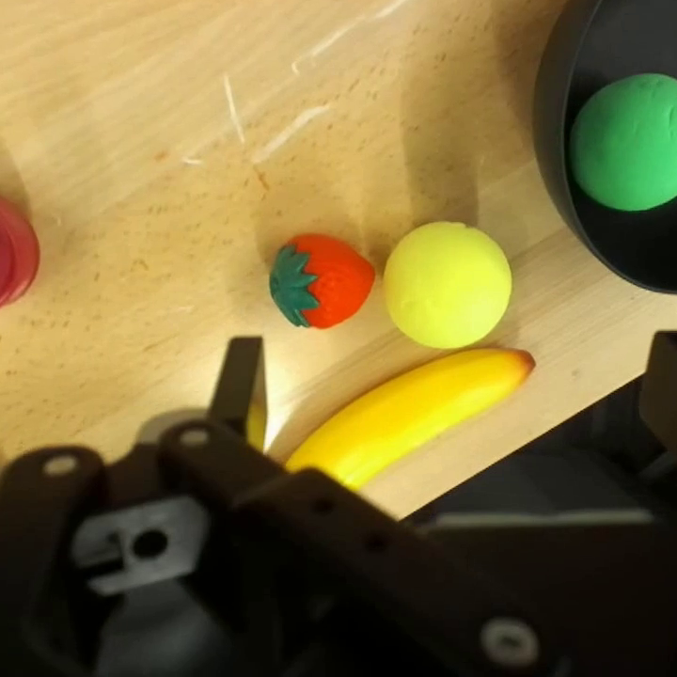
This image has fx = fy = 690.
Prompt: Quick check: width of the small red plastic strawberry at [322, 278], in cm?
Response: Roughly 4.3 centimeters.

Prompt: How far away does the small red plastic strawberry at [322, 278] sit from the point where this was shot, in cm?
Response: Roughly 29.7 centimeters.

Prompt: What's the depth to the green ball at [643, 125], in cm?
Response: Roughly 29.2 centimeters.

